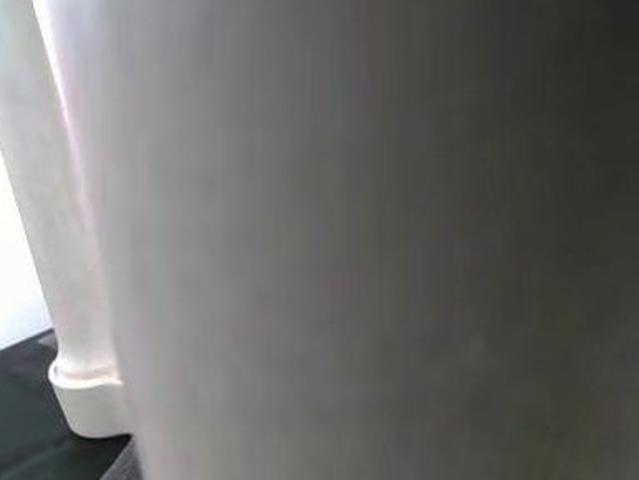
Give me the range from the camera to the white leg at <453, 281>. ~4.2 centimetres
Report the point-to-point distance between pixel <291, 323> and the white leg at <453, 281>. ~1.1 centimetres
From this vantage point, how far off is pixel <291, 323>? ~4.5 centimetres
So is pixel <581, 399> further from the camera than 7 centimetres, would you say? no
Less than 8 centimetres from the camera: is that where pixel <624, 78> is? yes
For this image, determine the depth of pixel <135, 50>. ~4.4 centimetres
